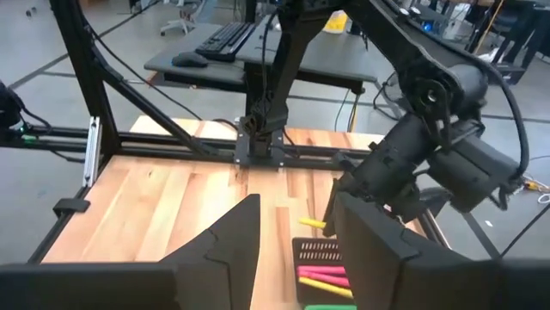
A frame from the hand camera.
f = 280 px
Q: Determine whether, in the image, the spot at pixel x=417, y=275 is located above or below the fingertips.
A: below
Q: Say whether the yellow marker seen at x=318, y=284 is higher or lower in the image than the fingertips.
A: lower
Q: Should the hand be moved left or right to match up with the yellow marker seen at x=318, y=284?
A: right
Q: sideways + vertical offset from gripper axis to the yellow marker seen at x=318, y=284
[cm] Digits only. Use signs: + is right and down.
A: (6.4, 29.9)
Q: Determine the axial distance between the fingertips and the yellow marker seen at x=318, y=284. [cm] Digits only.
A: 25.5
